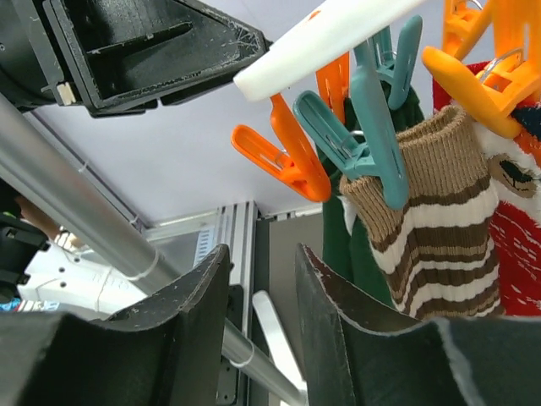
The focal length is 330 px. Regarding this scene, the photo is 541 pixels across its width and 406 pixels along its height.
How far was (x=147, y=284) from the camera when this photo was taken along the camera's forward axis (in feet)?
0.559

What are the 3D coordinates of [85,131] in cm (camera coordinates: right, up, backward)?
(-34.7, 13.9, -61.6)

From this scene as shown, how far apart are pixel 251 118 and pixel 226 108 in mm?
48

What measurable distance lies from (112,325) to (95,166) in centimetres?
71.0

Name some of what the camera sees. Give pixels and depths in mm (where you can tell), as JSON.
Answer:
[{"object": "brown-and-cream striped sock", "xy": [439, 237]}, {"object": "teal plastic clip", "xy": [372, 144]}, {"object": "empty orange clip", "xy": [283, 156], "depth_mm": 151}]

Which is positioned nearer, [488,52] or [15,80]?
[15,80]

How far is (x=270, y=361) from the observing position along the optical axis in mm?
322

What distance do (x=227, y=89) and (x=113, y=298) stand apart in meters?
0.363

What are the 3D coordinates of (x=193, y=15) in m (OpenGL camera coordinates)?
(-0.034, 0.085, -0.147)

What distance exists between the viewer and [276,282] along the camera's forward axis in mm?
606

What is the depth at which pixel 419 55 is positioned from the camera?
0.506 metres

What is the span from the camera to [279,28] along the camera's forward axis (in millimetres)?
477

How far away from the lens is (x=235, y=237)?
70.0 cm

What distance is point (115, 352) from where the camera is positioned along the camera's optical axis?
43mm

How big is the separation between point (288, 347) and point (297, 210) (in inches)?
11.81

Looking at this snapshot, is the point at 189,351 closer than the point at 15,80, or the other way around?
the point at 189,351

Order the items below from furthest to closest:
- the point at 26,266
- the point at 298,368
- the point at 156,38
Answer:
the point at 298,368
the point at 26,266
the point at 156,38

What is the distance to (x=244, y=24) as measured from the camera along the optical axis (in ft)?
0.482
